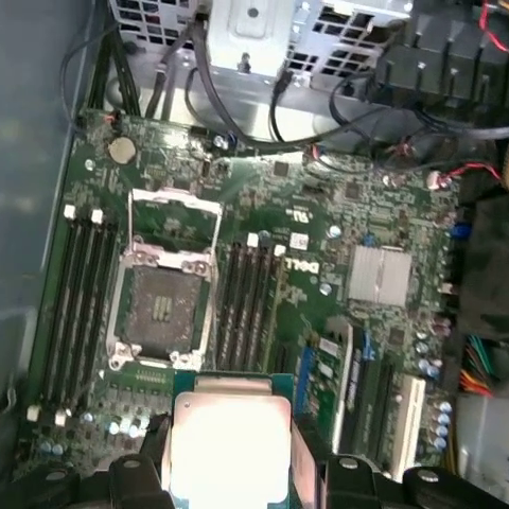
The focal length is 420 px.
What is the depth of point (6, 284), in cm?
26.0
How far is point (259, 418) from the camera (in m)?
0.148
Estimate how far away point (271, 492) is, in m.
0.148
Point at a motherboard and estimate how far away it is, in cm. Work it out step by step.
Position in the image: (205, 255)
Endpoints: (46, 291), (441, 348)
Size in the image = √((441 − 46)² + (348 − 291)²) = 399 px
Actual size ≈ 30.6 cm
Depth = focal length × actual size / size in the image = 420 × 30.6 / 399 = 32.2 cm
